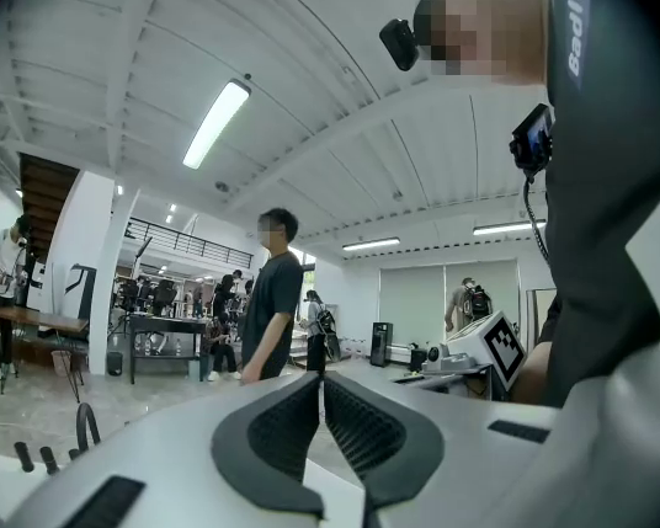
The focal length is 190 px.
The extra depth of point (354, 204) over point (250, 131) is 1.30 m.
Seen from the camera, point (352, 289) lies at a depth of 5.59 m.
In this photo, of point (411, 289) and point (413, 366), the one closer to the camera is point (413, 366).
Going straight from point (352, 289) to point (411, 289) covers 1.73 m.
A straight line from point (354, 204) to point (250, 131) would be 1.83 m long.
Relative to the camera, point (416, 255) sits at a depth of 4.67 m.
